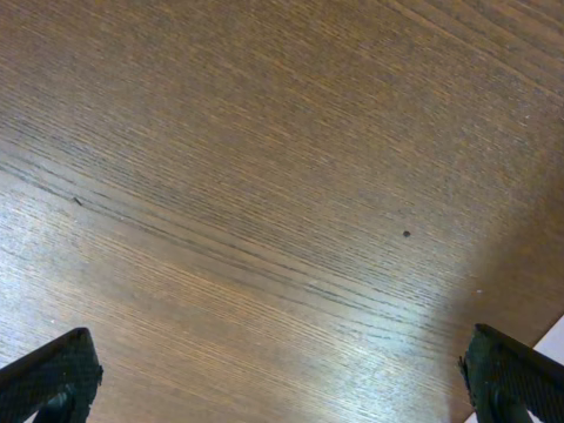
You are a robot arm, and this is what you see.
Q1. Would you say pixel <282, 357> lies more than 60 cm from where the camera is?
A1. No.

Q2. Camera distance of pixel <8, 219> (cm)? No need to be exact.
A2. Around 23 cm.

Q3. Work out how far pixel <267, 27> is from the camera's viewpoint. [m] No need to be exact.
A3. Around 0.18 m.

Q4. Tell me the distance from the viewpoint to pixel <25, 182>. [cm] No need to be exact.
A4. Around 22 cm.

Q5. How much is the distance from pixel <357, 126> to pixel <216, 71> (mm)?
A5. Around 77 mm.

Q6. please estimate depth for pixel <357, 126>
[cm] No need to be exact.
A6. Around 20 cm.

